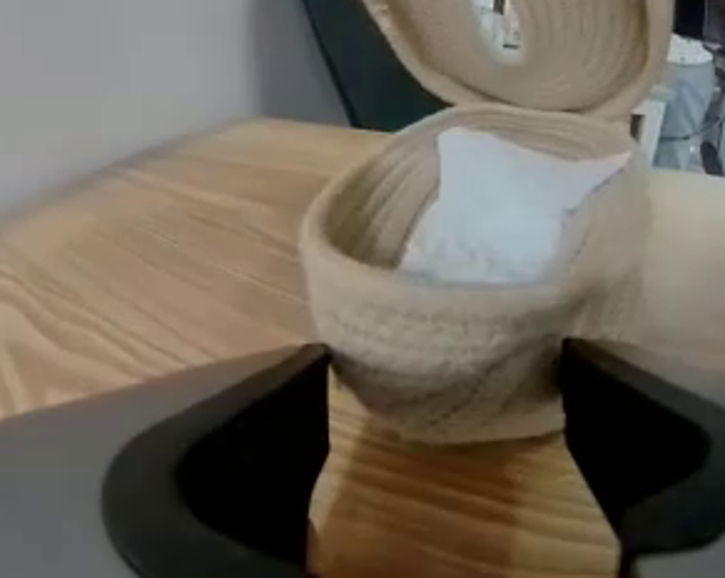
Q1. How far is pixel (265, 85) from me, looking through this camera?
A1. Approximately 52.4 cm.

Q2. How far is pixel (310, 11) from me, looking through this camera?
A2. Approximately 43.5 cm.

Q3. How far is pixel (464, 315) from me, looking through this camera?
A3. Approximately 8.1 cm.

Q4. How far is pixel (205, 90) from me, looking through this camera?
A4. Approximately 43.8 cm.

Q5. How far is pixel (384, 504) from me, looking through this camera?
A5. Approximately 12.2 cm.

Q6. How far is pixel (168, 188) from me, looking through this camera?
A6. Approximately 30.8 cm.

